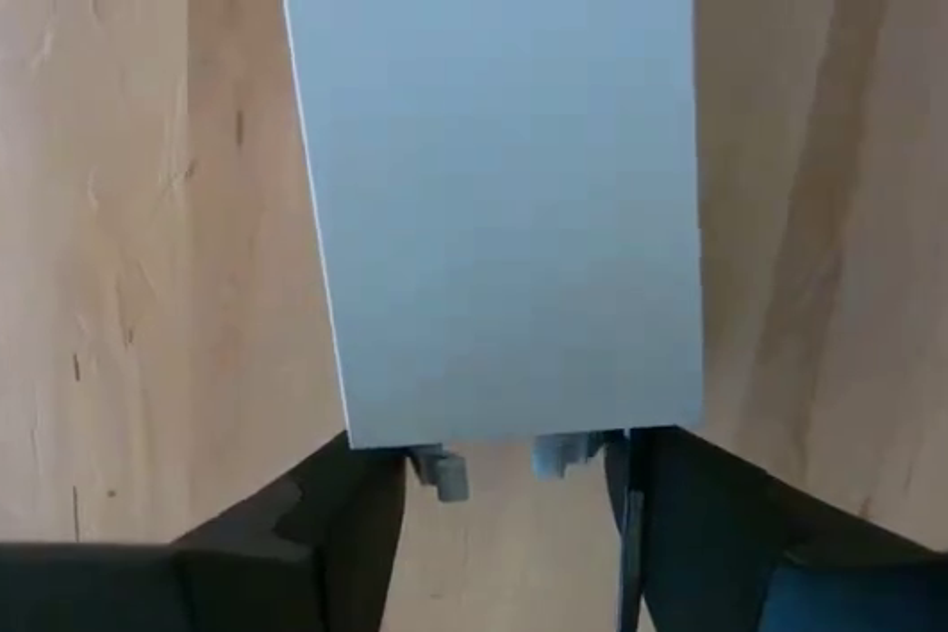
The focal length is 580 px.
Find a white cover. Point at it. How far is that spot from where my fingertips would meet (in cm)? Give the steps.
Where the fingertips would meet: at (503, 427), depth ≈ 11.0 cm
White cover: at (502, 213), depth ≈ 7.1 cm
Ahead = object depth - fingertip depth = 7.1 - 11.0 = -3.9 cm
Right of the fingertips ≈ -0.4 cm
Down from the fingertips ≈ -3.3 cm
Straight-line distance = √(ahead² + right² + down²) = √((-3.9)² + (-0.4)² + (-3.3)²) = 5.1 cm
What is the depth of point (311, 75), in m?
0.068
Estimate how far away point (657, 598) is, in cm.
8.4
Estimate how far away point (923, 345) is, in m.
0.123
